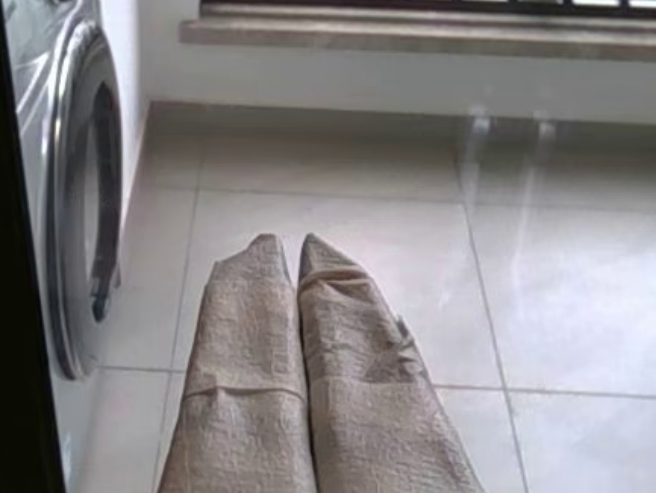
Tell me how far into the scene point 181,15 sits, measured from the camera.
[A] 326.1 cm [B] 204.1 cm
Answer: B
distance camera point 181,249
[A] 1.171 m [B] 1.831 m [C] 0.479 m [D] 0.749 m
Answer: B
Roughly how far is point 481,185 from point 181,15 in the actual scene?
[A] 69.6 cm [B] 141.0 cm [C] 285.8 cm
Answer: A
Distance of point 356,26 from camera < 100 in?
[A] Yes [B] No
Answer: A
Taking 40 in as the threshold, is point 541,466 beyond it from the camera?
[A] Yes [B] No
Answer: A
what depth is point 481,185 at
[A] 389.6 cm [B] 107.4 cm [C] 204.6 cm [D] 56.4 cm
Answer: C
